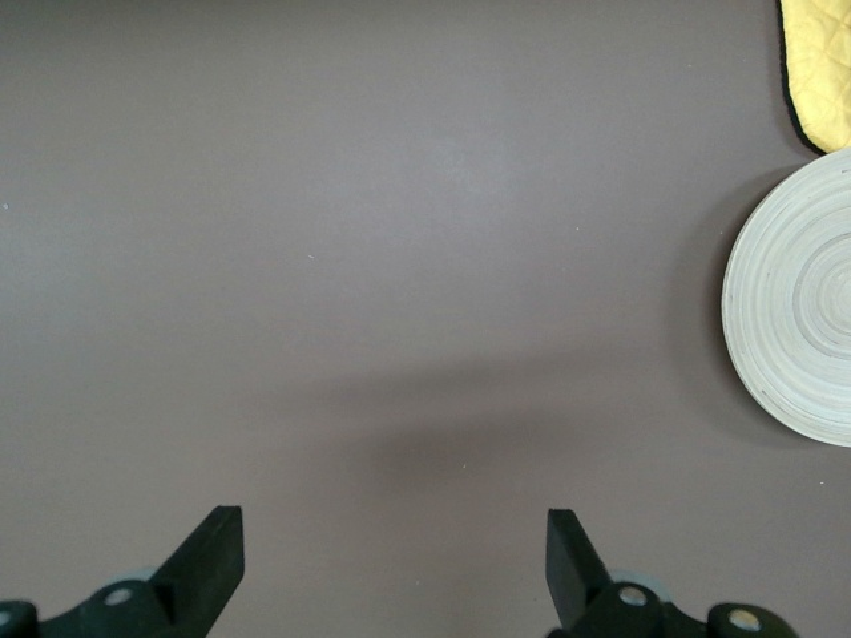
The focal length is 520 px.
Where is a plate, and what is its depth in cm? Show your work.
Location: (787, 279)
Opposite edges: (786, 180), (786, 424)
Apparent span = 424 - 180 = 244 px
Physical span ≈ 24.9 cm
Depth = focal length · physical span / apparent span = 520 · 24.9 / 244 = 53.1 cm
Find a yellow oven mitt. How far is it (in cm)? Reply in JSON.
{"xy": [817, 25], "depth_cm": 48.4}
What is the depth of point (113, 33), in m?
0.52
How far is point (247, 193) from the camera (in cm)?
53.7
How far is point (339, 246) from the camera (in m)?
0.54
